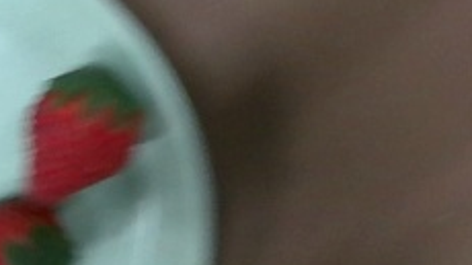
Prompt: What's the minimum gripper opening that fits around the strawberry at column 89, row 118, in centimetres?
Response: It measures about 2.9 centimetres.

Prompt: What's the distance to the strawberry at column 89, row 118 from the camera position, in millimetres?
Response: 219 millimetres from the camera.

